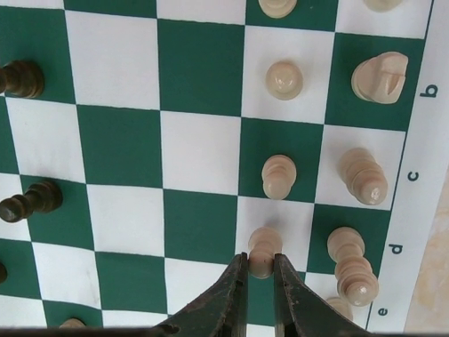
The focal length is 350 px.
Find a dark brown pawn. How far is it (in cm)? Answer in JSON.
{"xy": [20, 77], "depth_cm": 14.4}
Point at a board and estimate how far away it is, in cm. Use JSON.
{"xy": [156, 124], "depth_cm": 15.9}
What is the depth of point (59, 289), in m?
0.195
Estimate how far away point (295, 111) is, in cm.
15.3
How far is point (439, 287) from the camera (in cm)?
18.0
